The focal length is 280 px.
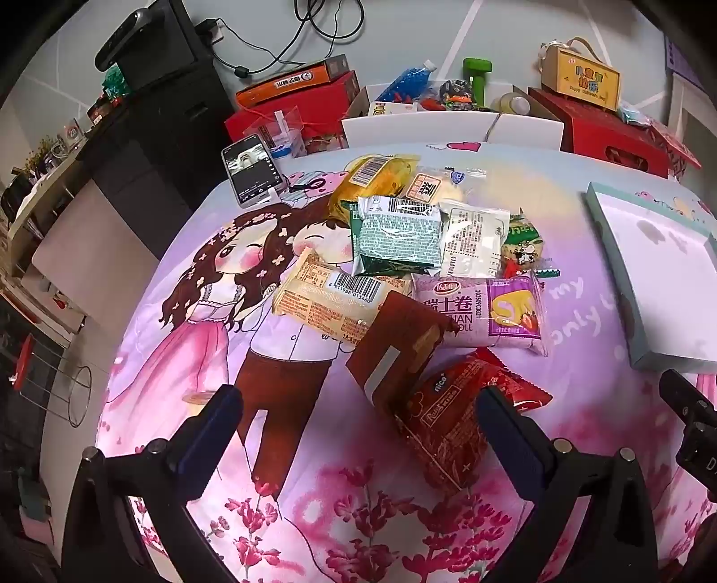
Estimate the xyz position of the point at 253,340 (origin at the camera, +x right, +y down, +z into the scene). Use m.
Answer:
(-0.093, 0.028, 0.234)

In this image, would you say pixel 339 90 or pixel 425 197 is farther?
pixel 339 90

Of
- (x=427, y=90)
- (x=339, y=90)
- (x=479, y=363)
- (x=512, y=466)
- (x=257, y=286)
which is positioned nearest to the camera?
(x=512, y=466)

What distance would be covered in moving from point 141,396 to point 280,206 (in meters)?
0.291

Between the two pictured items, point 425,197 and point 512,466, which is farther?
point 425,197

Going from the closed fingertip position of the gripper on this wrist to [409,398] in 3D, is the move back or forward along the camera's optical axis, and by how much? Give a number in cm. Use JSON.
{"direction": "forward", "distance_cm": 3.1}

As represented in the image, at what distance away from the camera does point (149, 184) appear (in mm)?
444

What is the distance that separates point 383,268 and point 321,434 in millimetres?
130

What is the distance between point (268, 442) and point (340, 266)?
0.165 meters

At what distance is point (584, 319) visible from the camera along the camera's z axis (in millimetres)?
172

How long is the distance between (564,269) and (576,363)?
0.094m

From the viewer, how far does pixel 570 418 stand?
13.9 centimetres

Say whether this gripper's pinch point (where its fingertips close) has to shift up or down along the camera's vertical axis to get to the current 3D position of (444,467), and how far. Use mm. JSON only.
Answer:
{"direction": "down", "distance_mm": 52}

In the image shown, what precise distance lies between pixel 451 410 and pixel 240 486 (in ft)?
0.536

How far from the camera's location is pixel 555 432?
138mm

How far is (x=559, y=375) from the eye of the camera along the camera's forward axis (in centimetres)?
15.8

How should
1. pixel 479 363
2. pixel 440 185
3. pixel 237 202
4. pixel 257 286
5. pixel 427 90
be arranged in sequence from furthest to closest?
pixel 427 90 > pixel 237 202 > pixel 257 286 > pixel 440 185 > pixel 479 363

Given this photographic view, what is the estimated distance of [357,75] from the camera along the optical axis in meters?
0.542

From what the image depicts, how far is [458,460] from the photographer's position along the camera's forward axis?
124 mm

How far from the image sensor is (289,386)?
20.4cm

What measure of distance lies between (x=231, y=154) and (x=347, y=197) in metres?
0.294

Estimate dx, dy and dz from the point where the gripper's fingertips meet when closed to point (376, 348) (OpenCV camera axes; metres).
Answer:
(0.012, -0.011, 0.038)

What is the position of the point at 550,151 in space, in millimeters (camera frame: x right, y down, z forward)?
(318, -258, 313)

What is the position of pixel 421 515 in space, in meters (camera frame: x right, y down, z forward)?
(0.040, 0.129, 0.133)

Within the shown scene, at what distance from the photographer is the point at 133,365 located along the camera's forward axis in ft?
0.813

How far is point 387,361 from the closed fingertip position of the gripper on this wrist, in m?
0.035

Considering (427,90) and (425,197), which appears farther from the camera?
(427,90)
